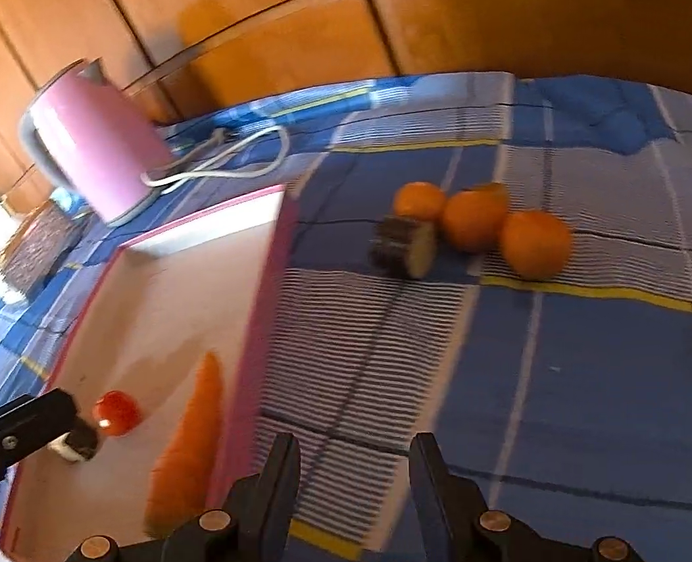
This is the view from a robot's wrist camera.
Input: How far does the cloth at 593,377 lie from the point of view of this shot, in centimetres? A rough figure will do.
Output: 15
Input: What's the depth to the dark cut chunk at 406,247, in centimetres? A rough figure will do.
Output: 22
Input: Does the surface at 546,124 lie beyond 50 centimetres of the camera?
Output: no
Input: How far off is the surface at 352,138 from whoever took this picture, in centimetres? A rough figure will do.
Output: 40
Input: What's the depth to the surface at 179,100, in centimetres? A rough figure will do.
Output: 59
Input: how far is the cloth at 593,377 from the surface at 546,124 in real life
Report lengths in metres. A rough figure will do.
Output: 0.24
